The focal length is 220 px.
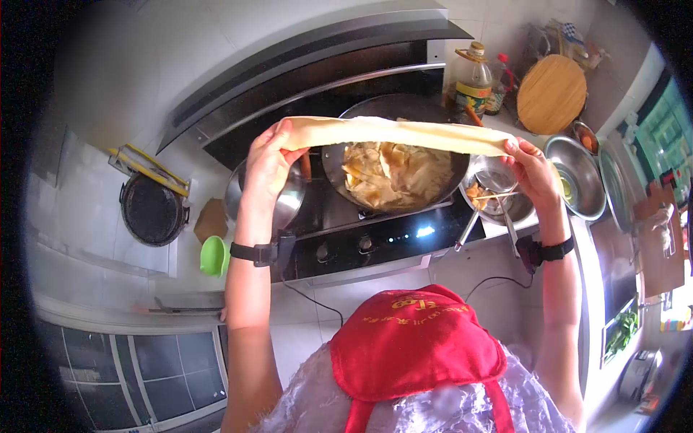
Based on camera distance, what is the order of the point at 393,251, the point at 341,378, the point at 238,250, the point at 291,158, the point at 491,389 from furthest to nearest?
1. the point at 393,251
2. the point at 291,158
3. the point at 238,250
4. the point at 341,378
5. the point at 491,389

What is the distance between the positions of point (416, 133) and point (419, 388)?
0.322m

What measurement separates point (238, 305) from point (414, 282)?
120.6cm

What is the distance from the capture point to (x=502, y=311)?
4.956ft

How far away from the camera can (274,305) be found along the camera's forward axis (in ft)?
4.134

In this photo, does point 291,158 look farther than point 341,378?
Yes

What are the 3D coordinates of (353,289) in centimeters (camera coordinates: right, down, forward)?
(-7.7, 41.3, 142.3)

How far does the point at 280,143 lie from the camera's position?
30.6 centimetres

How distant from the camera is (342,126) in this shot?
305mm

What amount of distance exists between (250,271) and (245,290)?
31 millimetres

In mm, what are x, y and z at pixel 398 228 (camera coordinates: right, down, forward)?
(101, 7, 676)

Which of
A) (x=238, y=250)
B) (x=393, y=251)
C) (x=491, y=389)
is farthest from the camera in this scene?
(x=393, y=251)

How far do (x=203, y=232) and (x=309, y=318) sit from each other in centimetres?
87.6

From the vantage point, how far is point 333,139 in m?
0.313

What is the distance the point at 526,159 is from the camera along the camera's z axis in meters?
0.278

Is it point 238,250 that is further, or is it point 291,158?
point 291,158

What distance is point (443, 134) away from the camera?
0.301 m

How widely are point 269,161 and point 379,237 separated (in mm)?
448

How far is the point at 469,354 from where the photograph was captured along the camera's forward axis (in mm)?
203

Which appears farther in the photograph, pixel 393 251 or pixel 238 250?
pixel 393 251

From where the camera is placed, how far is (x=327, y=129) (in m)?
0.309

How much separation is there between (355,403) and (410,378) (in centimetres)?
5.9

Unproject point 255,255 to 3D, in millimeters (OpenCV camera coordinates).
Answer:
(-166, 44, 307)
